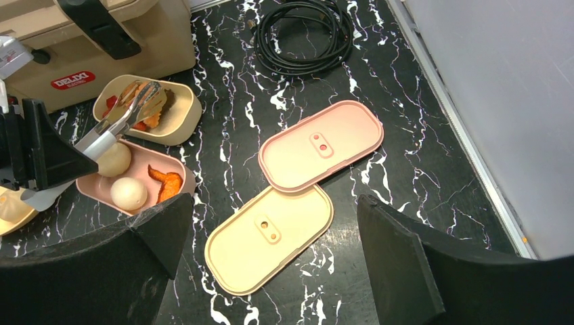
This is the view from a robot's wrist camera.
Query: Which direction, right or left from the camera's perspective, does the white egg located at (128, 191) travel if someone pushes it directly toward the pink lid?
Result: right
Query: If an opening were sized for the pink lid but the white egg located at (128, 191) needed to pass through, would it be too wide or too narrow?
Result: too wide
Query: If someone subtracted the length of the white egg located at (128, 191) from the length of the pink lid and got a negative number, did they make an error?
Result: yes
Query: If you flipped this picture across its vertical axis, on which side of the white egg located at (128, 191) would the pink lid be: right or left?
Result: left
